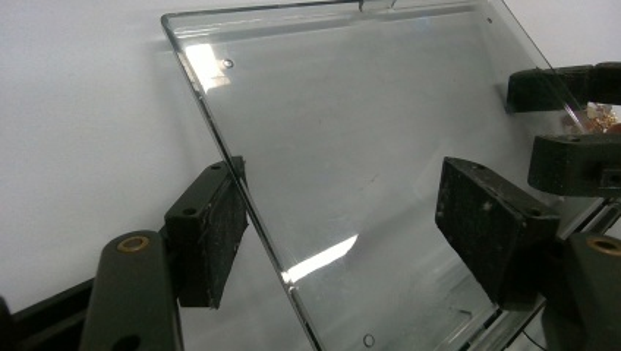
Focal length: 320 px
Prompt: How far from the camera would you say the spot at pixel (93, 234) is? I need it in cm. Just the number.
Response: 8.6

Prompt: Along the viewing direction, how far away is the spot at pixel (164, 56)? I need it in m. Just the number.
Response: 0.102

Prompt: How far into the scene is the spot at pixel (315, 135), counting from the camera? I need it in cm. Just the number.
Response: 12.5

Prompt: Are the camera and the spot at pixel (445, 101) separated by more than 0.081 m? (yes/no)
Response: yes

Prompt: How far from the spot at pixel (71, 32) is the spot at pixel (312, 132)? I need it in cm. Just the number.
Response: 8.1

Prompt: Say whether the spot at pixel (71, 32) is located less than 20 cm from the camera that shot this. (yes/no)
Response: yes

